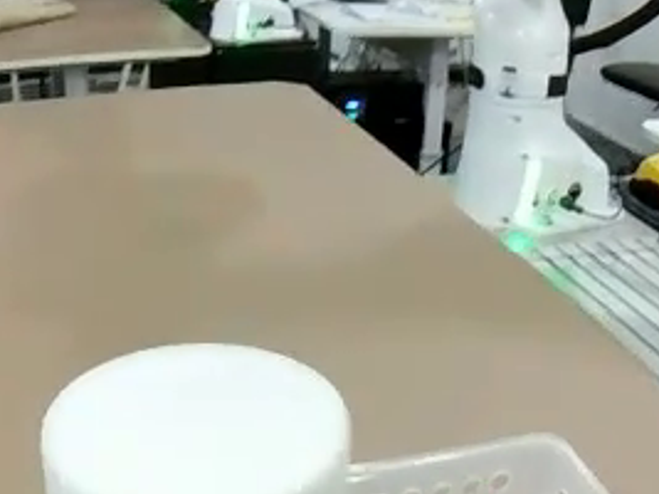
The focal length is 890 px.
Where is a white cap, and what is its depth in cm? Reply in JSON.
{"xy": [193, 458], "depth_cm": 13.6}
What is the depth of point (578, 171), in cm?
98.0
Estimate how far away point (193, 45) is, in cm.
192.4
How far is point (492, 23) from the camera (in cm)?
92.1
